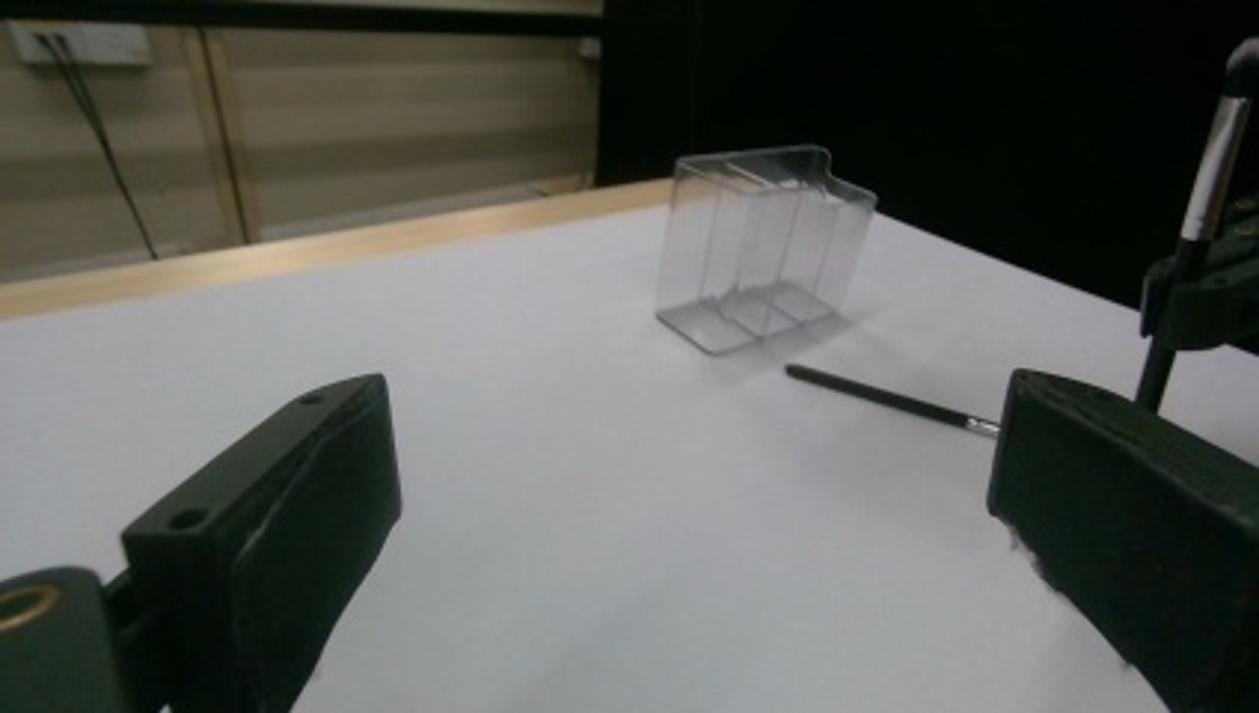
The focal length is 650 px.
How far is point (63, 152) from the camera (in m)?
1.110
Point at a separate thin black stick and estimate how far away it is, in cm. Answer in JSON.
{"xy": [841, 384], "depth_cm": 36.6}
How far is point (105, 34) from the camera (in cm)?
107.4
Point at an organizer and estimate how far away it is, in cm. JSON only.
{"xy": [767, 218], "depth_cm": 34.4}
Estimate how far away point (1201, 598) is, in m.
0.062
